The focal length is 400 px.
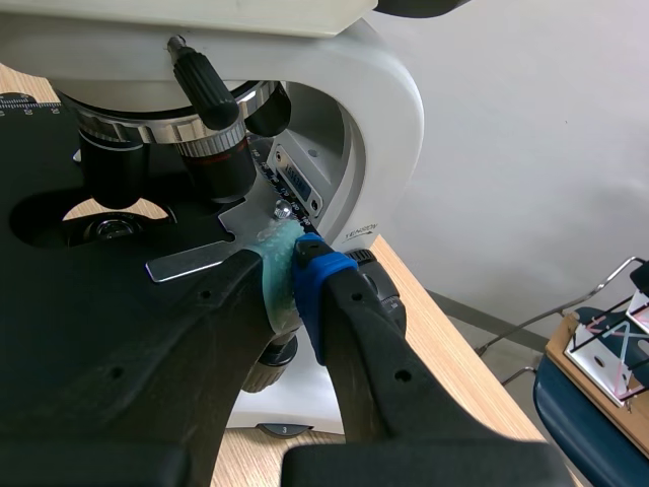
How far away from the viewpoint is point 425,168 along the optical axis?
106.6 centimetres

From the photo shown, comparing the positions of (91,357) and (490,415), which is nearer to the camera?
(91,357)

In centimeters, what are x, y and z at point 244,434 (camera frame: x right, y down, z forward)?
(-6.5, 14.5, 29.6)

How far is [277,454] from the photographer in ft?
0.972

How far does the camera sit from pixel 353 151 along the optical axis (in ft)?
0.581

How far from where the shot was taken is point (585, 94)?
857mm

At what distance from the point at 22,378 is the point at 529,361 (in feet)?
5.761

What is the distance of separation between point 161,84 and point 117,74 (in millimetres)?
11

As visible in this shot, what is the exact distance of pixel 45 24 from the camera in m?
0.083

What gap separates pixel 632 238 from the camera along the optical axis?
3.624 ft

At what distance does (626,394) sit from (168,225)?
112.6cm

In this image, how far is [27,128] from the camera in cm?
16.5

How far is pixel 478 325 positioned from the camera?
1.529 metres

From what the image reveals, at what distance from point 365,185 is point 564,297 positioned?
1.384m

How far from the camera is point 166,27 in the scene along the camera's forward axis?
9.3 cm

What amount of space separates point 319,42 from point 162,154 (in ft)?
0.313

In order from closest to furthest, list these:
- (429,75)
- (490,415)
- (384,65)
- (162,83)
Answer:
(162,83) → (384,65) → (490,415) → (429,75)

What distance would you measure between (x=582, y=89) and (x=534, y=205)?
32.9 centimetres

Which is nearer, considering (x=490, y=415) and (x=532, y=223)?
(x=490, y=415)

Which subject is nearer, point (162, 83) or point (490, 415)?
point (162, 83)

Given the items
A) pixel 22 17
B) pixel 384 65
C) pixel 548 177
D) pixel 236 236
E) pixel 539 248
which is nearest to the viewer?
pixel 22 17

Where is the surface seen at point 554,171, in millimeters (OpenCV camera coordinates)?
(570, -178, 1004)

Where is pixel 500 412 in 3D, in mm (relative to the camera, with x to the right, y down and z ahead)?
(172, 173, 399)
